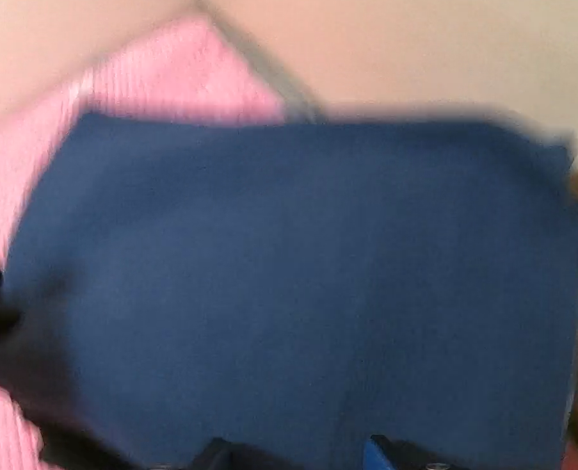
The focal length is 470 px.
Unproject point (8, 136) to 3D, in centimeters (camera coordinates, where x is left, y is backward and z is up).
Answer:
(80.8, -122.2, 32.6)

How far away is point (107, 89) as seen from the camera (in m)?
1.165

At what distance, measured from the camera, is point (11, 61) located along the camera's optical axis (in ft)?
3.782

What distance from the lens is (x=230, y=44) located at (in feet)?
3.507

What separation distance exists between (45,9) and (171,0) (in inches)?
13.68

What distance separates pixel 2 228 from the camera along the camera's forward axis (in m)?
0.868

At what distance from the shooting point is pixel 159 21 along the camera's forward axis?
123.2 cm

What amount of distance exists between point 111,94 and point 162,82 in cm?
16.9

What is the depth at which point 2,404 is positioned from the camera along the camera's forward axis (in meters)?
0.549

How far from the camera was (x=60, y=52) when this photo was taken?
1.197 m

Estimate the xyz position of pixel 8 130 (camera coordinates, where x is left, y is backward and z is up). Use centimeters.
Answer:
(83.6, -126.5, 35.6)

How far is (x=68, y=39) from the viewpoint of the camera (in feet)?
3.869

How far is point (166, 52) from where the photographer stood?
3.921 feet

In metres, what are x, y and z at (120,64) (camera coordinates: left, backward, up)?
(0.466, -1.255, 0.500)
